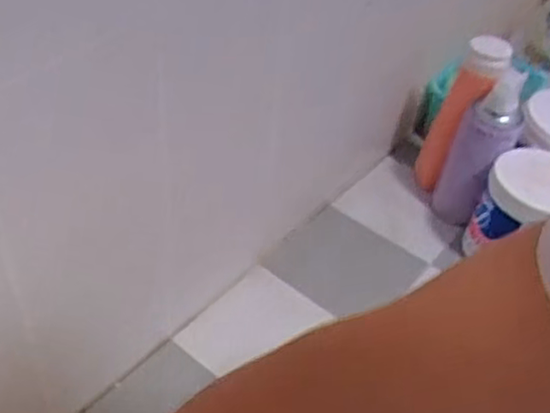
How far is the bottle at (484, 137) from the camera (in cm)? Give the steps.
Edges: (519, 71), (444, 221)
Real size ≈ 20.5 cm
Size in pixels = √((519 − 444)² + (221 − 71)²) = 168 px
Focal length ≈ 640 px
Distance = focal length × real size / size in pixels = 640 × 20.5 / 168 = 78.1 cm
